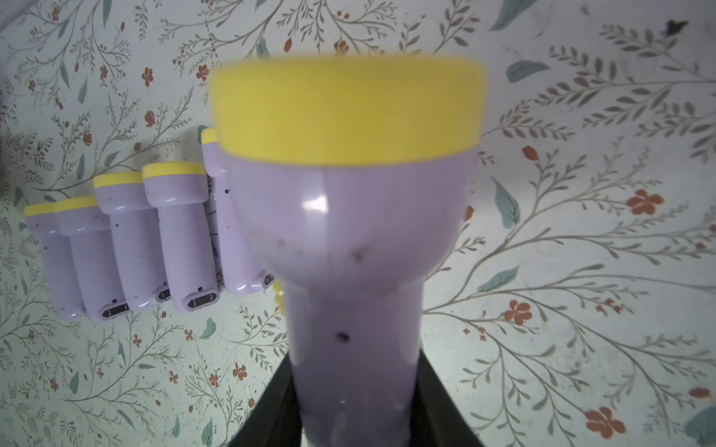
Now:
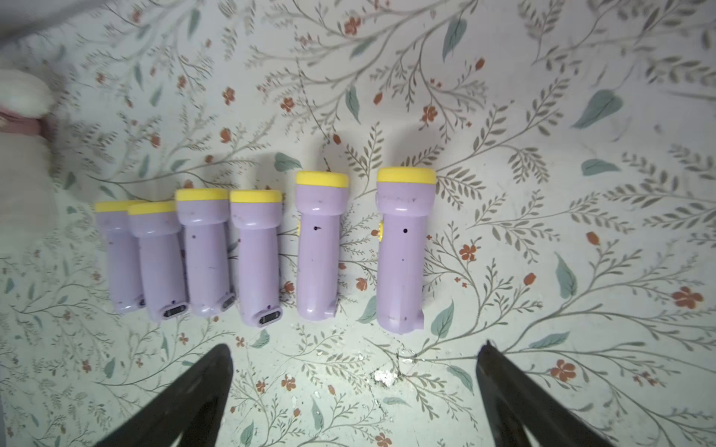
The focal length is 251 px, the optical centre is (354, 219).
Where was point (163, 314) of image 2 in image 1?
[103, 314]
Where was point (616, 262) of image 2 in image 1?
[560, 175]
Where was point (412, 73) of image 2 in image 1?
[318, 9]
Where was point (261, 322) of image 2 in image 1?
[190, 306]
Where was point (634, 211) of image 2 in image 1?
[572, 111]
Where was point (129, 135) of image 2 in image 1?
[63, 138]
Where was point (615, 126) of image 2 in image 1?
[537, 18]
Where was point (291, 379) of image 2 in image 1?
[241, 367]
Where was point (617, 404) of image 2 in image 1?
[582, 342]
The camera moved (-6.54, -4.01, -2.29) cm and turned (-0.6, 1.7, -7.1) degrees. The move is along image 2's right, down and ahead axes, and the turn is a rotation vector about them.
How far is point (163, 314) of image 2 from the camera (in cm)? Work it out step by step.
In image 1: (103, 314)
Lens distortion: small
With the camera's turn undone = (103, 314) rotated by (0.6, -1.7, 7.1) degrees = (78, 281)
Parallax in x = 78 − 163 = -85 px
Pixels from centre = 78 − 354 = -276 px
Depth = (focal length × move right − pixels from centre × move ahead) / parallax = (251 × (-6.54) − (-276) × (-2.29)) / (-85) = (-1641.54 − 632.04) / (-85) = -2273.58 / (-85) = 26.7 cm
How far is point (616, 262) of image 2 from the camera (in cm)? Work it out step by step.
In image 1: (560, 175)
Lens distortion: small
With the camera's turn undone = (560, 175) rotated by (0.6, -1.7, 7.1) degrees = (552, 198)
Parallax in x = 552 − 616 = -64 px
Pixels from centre = 552 − 354 = 198 px
Depth = (focal length × move right − pixels from centre × move ahead) / parallax = (251 × (-6.54) − 198 × (-2.29)) / (-64) = (-1641.54 − (-453.42)) / (-64) = -1188.12 / (-64) = 18.6 cm
